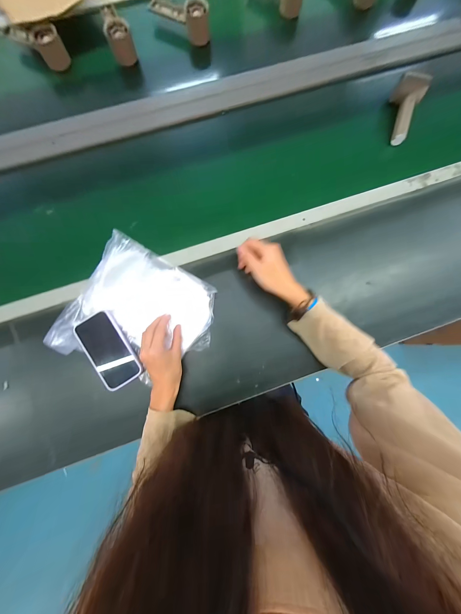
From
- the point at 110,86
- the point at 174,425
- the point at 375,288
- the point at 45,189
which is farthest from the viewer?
the point at 110,86

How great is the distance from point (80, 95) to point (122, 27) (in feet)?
0.730

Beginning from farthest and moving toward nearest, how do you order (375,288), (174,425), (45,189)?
(45,189), (375,288), (174,425)

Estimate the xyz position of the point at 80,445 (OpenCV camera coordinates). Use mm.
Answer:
(-582, 538, 874)

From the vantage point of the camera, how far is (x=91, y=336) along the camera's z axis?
443mm

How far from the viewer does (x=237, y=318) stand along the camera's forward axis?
551 millimetres

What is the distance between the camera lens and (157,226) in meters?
0.939

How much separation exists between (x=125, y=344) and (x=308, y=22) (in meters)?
1.065

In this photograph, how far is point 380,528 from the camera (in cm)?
16.6

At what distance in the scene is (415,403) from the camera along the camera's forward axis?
1.029 ft

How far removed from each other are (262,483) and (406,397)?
239 millimetres

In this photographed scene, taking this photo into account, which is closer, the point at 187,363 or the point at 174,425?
the point at 174,425

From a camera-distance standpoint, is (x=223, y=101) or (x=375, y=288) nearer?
(x=375, y=288)

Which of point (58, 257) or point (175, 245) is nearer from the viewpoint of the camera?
point (58, 257)

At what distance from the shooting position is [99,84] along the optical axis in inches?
25.34

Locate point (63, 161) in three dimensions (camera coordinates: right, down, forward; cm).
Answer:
(-48.0, -41.8, 64.5)

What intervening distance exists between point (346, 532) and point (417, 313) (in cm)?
52.2

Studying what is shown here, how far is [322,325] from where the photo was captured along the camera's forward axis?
407 millimetres

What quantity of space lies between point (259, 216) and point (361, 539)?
104.7 centimetres

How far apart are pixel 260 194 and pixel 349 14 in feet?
1.721

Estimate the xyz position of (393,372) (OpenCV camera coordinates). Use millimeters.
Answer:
(277, 111, 382)

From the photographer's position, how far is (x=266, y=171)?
94.5cm

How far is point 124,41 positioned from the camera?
1.725 feet
